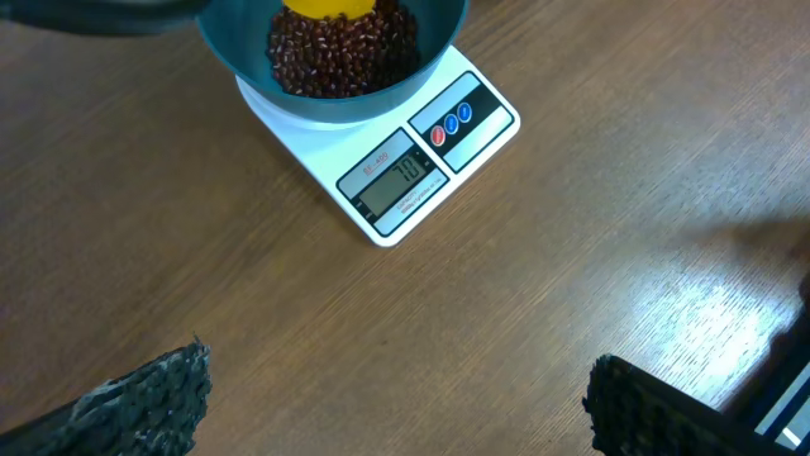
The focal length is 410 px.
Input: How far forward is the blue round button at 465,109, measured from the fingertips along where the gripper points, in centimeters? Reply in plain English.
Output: Counting only the direction the gripper points, the blue round button at 465,109 is ahead of the jaw tips by 26.1 centimeters.
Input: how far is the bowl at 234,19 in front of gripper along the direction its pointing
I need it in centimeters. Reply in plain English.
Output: The approach depth from the fingertips to the bowl at 234,19 is about 24.7 centimeters.
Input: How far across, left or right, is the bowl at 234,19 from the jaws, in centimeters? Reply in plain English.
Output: Lining my fingers up with the bowl at 234,19 takes a sideways move of 11.8 centimeters to the left.
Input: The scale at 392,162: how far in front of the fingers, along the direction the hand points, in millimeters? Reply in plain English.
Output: Looking down the gripper's axis, the fingertips are behind the scale at 392,162 by 232 millimeters.
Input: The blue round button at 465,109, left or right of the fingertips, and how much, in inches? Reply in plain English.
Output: To be in line with the blue round button at 465,109, the fingertips should slide 1.8 inches to the right.
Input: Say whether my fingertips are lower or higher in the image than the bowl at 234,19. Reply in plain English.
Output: In the image, the fingertips appear lower than the bowl at 234,19.
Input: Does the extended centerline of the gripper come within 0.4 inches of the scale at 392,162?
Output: nope
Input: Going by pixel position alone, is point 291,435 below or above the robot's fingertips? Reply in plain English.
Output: Point 291,435 appears below the robot's fingertips in the shot.
